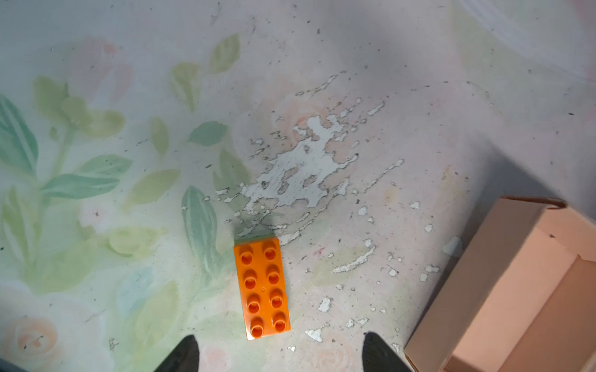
Prompt: The surface at (x=347, y=292) is how far from the surface at (x=225, y=22)?
A) 21 cm
B) 45 cm
C) 10 cm
D) 5 cm
Response: A

Prompt: The surface at (x=367, y=345) is how far from the orange brick seen at (x=262, y=289)?
A) 27 cm
B) 19 cm
C) 9 cm
D) 13 cm
Response: C

Prompt: The surface at (x=469, y=112) is how far from the surface at (x=193, y=165)?
A) 37 cm
B) 59 cm
C) 24 cm
Response: C

Prompt: The surface at (x=449, y=294) is how far from the surface at (x=151, y=301)?
A) 11 cm
B) 5 cm
C) 23 cm
D) 50 cm
Response: C

Prompt: So how far away from us is the surface at (x=449, y=294) in this picture?
A) 20 cm
B) 37 cm
Response: A

Prompt: Order the surface at (x=367, y=345) and the orange brick seen at (x=262, y=289) by distance to the camera: which is closest?
A) the surface at (x=367, y=345)
B) the orange brick seen at (x=262, y=289)
Response: A

